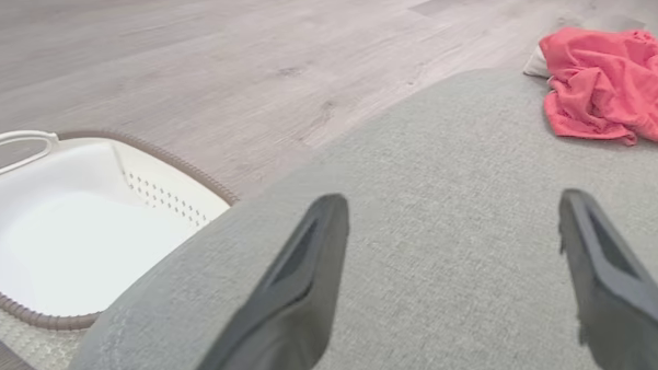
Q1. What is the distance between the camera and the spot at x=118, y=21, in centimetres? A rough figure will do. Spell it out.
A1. One hundred forty-two centimetres.

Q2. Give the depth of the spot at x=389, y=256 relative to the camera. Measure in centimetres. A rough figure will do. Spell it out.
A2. Twenty-eight centimetres.

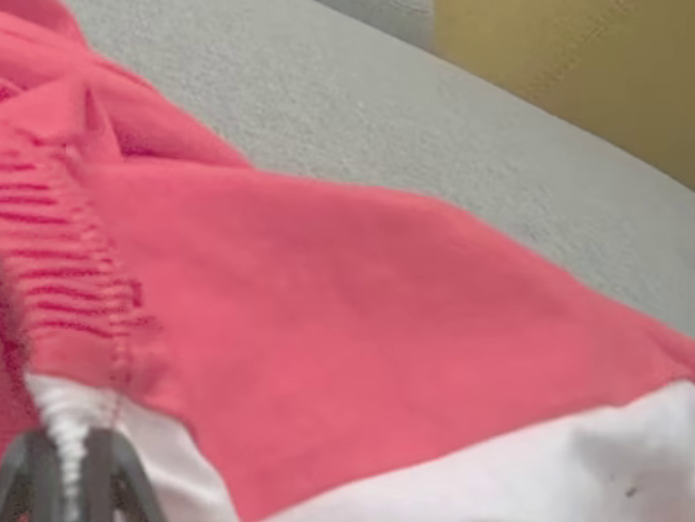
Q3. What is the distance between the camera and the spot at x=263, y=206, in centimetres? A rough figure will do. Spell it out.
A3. Fourteen centimetres.

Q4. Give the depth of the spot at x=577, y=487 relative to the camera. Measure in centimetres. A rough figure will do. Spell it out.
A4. Fifteen centimetres.

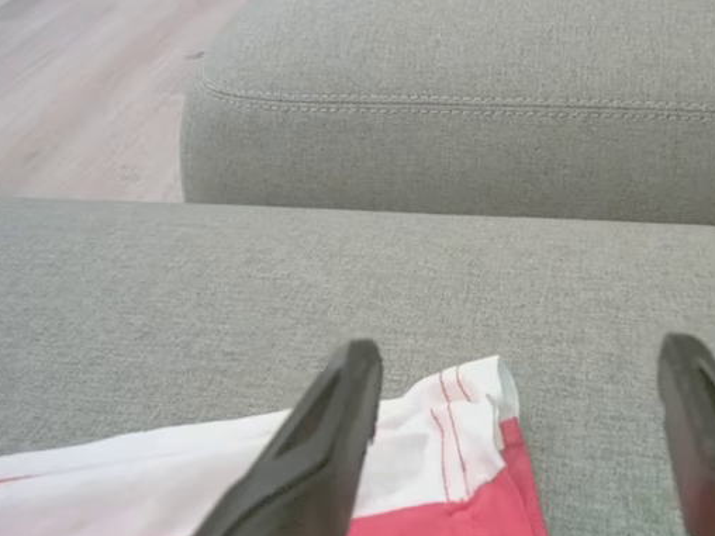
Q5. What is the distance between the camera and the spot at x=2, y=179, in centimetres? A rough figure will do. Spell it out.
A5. One hundred thirteen centimetres.

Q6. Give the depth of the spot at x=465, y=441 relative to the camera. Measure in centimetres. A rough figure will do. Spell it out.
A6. Sixteen centimetres.

